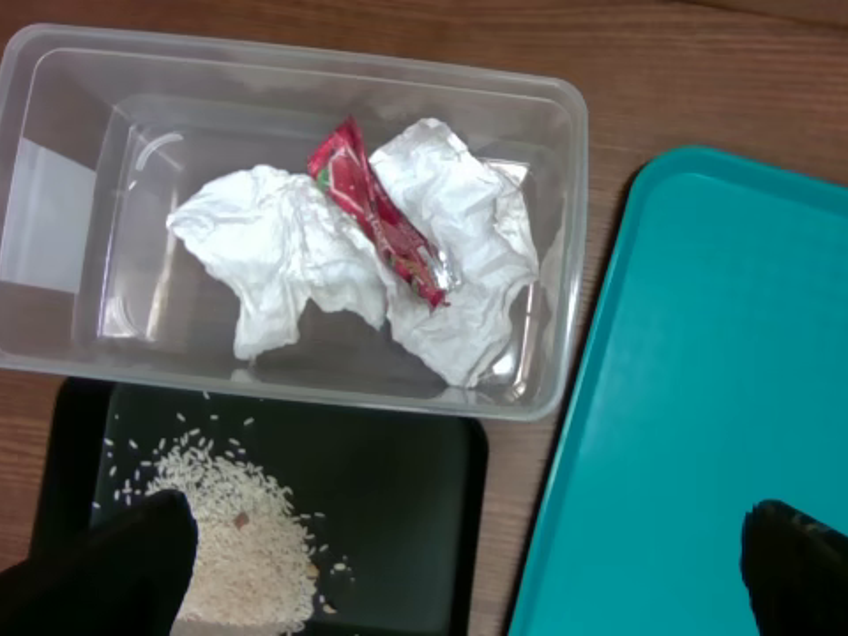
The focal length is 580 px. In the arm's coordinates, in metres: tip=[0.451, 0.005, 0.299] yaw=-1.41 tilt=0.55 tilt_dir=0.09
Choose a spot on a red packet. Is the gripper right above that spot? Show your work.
Red packet: pixel (338, 161)
Going straight down, the gripper lands at: (451, 420)
Offset right in the picture ≈ -0.073 m
Offset up in the picture ≈ 0.160 m
Picture right, in the arm's axes = (cos(yaw), sin(yaw)) = (cos(-1.41), sin(-1.41)) = (0.160, -0.987)
Picture up, in the arm's axes = (-sin(yaw), cos(yaw)) = (0.987, 0.160)
Move = offset right × picture right + offset up × picture up = -0.073 × (0.160, -0.987) + 0.160 × (0.987, 0.160) = (0.146, 0.098) m
New position = tip + move = (0.451, 0.005) + (0.146, 0.098) = (0.597, 0.103) m
Length of the move = √(0.146² + 0.098²) = 0.176 m
Lined up (within 0.02 m)? 0.176 ≥ 0.02, so no
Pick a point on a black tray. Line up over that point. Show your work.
Black tray: pixel (382, 469)
Going straight down, the gripper lands at: (451, 420)
Offset right in the picture ≈ -0.045 m
Offset up in the picture ≈ -0.039 m
Picture right, in the arm's axes = (cos(yaw), sin(yaw)) = (cos(-1.41), sin(-1.41)) = (0.160, -0.987)
Picture up, in the arm's axes = (-sin(yaw), cos(yaw)) = (0.987, 0.160)
Move = offset right × picture right + offset up × picture up = -0.045 × (0.160, -0.987) + (-0.039) × (0.987, 0.160) = (-0.046, 0.038) m
New position = tip + move = (0.451, 0.005) + (-0.046, 0.038) = (0.405, 0.043) m
Length of the move = √((-0.046)² + 0.038²) = 0.060 m
Already lined up (within 0.02 m)? 0.060 ≥ 0.02, so no
